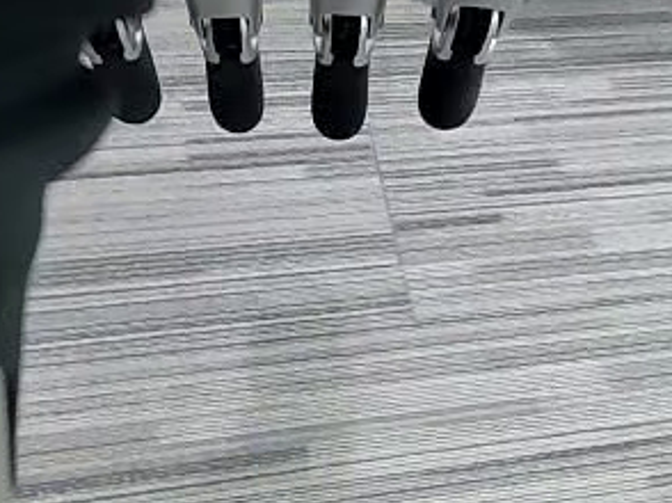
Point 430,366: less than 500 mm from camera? No.
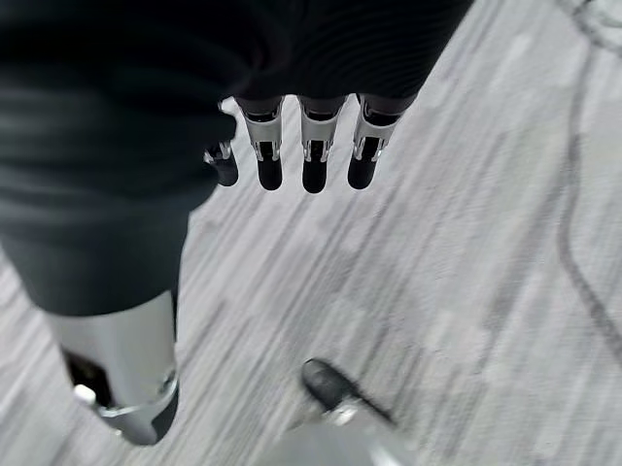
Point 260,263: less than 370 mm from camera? No.
